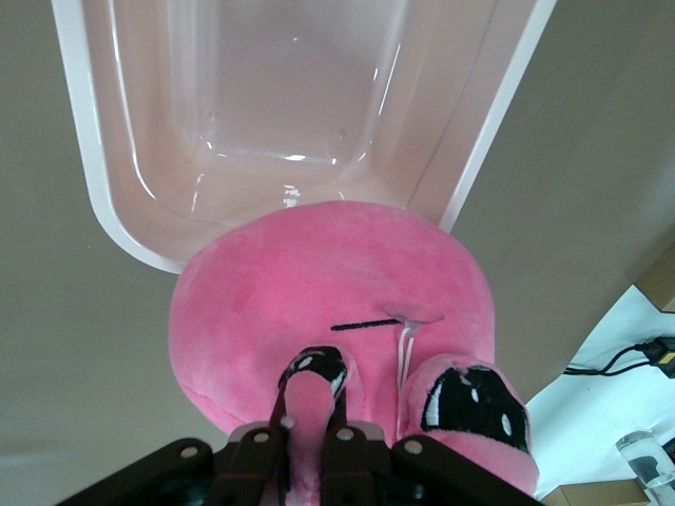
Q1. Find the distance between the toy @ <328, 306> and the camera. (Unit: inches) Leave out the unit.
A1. 7.2

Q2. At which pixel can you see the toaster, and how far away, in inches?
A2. not in frame

